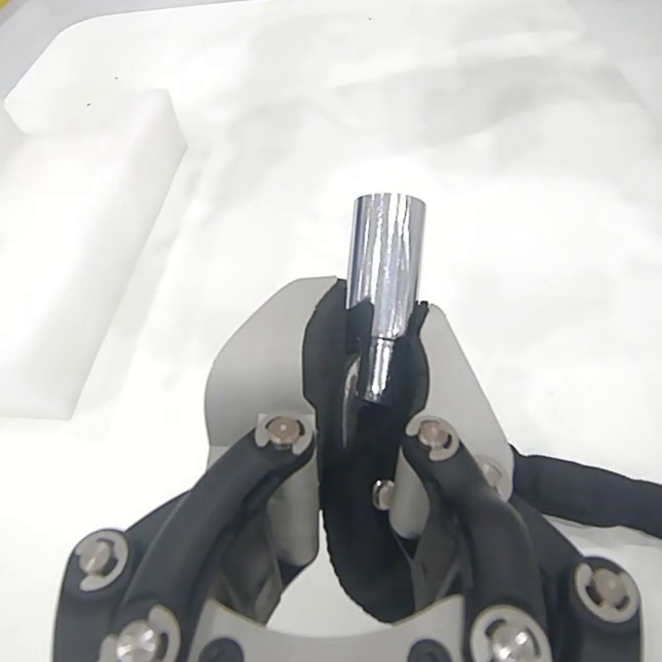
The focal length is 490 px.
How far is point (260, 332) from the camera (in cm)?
10.7
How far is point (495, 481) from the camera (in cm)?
9.0
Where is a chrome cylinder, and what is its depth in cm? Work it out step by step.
Pixel: (385, 224)
Opposite edges: (348, 294), (416, 300)
Apparent span = √((416 − 348)² + (300 − 294)²) = 68 px
Actual span ≈ 1.7 cm
Distance = focal length × actual span ÷ apparent span = 490 × 1.7 ÷ 68 = 12.2 cm
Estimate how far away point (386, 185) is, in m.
0.35
